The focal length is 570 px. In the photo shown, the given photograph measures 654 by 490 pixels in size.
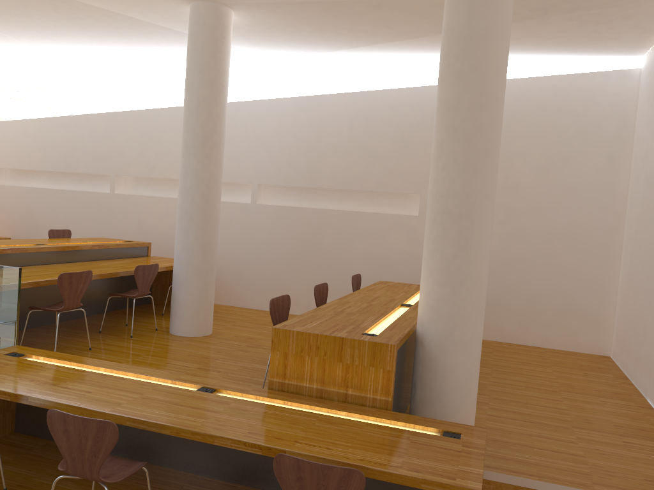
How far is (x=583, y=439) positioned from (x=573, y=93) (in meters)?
4.07

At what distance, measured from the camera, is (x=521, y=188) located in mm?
6426

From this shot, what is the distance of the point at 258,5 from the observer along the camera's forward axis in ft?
17.7

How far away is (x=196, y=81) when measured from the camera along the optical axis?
548cm

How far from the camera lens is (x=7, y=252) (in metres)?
5.15

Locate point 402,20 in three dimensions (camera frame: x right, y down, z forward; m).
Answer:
(0.72, -2.15, 5.42)

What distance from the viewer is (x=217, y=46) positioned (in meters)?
5.49

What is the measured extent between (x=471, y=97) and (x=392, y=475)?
2.23 metres

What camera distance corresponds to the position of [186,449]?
3.55 meters

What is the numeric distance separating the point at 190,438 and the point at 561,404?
2.95 m

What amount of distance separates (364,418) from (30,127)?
298 inches

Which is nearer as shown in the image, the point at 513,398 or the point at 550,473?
the point at 550,473

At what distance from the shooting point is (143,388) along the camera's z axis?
3249mm

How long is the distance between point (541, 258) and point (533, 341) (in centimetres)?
94

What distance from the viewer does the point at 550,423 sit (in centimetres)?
387

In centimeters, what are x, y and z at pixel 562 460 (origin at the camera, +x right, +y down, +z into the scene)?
(135, 124, 326)

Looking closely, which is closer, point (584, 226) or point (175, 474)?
point (175, 474)

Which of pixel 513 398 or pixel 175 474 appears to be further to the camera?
pixel 513 398

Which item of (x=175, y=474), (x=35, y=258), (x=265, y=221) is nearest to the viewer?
(x=175, y=474)

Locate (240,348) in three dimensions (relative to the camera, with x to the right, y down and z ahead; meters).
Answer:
(-0.81, 0.97, 5.31)

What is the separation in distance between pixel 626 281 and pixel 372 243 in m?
2.80

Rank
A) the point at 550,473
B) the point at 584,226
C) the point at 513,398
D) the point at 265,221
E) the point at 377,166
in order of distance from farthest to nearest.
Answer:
1. the point at 265,221
2. the point at 377,166
3. the point at 584,226
4. the point at 513,398
5. the point at 550,473

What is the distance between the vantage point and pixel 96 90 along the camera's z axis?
8226mm
